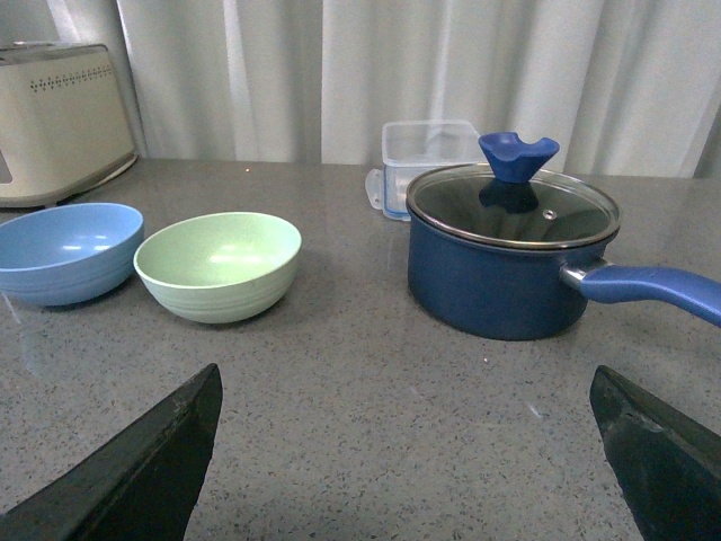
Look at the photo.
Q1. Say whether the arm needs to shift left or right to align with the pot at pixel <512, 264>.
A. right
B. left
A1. A

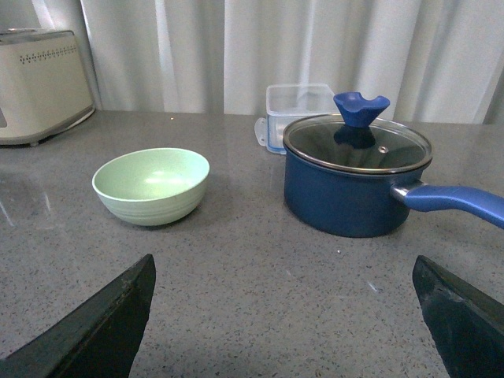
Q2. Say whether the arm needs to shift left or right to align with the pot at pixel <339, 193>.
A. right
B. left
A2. A

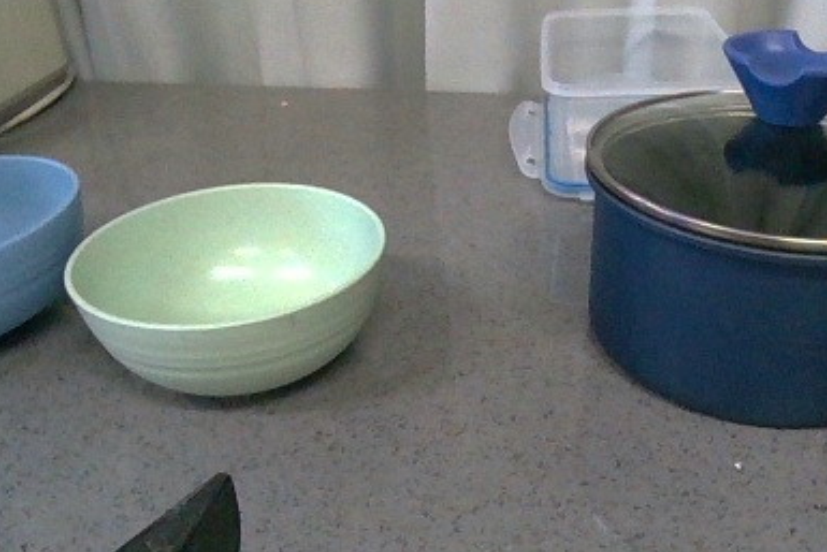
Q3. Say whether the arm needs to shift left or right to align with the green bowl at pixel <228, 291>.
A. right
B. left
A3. B

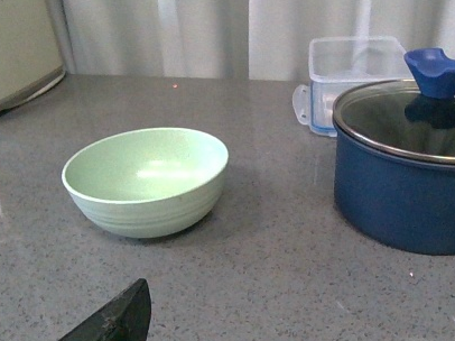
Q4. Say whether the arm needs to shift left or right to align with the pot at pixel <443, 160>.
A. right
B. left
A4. A

